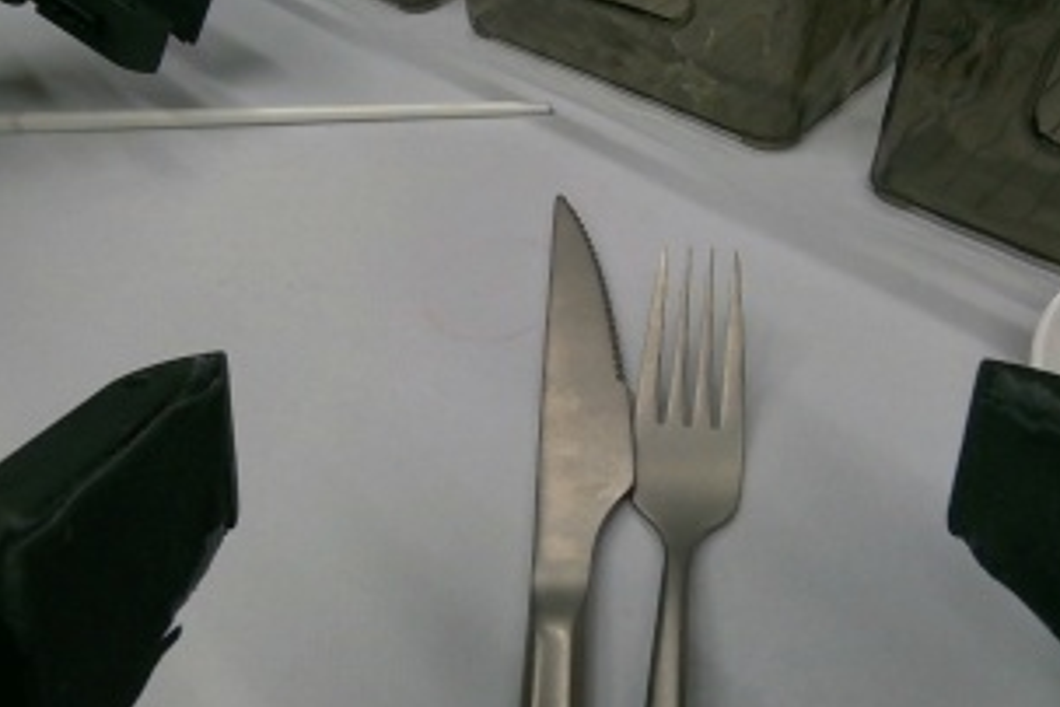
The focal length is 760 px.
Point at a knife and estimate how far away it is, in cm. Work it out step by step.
Pixel: (582, 481)
Edge pixels: (540, 468), (631, 474)
Apparent size = √((631 − 540)² + (474 − 468)²) = 91 px
Real size ≈ 1.9 cm
Distance from the camera = focal length × real size ÷ apparent size = 760 × 1.9 ÷ 91 = 15.9 cm
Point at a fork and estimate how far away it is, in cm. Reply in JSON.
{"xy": [690, 435], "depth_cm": 16.5}
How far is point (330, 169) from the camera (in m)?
0.254
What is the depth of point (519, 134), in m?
0.252
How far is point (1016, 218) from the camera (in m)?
0.182
